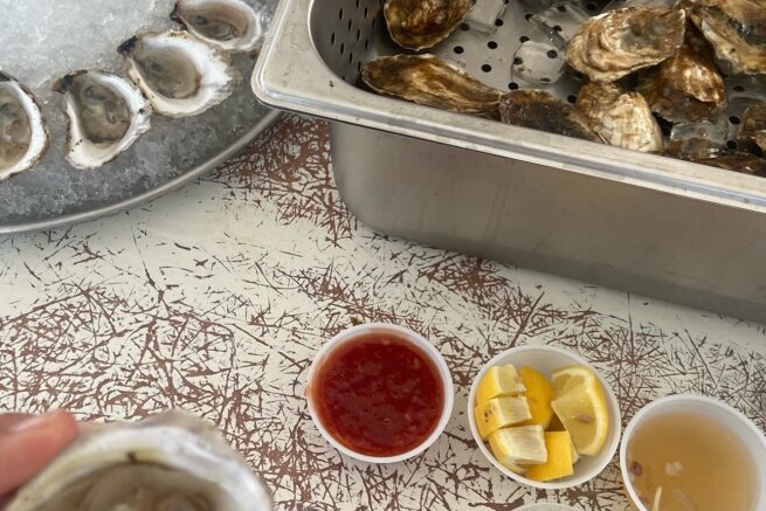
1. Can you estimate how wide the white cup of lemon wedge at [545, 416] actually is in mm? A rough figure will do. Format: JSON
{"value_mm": 71}
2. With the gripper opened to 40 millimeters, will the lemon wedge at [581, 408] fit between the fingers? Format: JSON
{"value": true}
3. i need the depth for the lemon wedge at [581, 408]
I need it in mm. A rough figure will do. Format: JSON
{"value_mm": 427}
